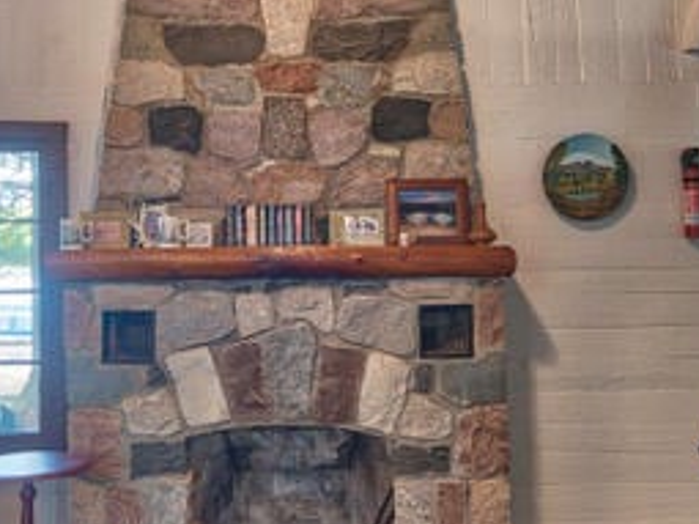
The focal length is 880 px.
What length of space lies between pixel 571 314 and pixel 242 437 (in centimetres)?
158

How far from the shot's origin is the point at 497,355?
3.59m

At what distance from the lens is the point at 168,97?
3.75 meters

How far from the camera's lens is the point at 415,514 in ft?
11.7

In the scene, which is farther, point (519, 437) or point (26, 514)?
point (519, 437)

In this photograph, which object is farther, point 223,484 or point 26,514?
point 223,484

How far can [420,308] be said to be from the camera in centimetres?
358

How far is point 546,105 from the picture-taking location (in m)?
4.03

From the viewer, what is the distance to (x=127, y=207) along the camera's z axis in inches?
147

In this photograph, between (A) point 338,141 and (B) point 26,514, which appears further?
(A) point 338,141

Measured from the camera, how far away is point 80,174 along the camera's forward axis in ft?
12.6

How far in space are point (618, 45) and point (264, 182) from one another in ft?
5.67

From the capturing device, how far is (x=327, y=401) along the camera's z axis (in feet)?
11.7

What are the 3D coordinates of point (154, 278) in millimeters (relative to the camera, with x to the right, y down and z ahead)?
(-786, 63, 3487)

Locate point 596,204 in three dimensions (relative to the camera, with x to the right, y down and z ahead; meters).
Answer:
(1.09, -0.26, 3.97)

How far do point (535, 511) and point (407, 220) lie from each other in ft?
4.73

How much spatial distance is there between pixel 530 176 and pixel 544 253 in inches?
13.9

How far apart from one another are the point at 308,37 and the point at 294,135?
1.44 ft

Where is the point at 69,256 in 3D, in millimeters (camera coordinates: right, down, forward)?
(-1122, -24, 3450)

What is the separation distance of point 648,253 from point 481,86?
1067 mm

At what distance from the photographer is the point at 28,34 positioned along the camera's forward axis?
150 inches
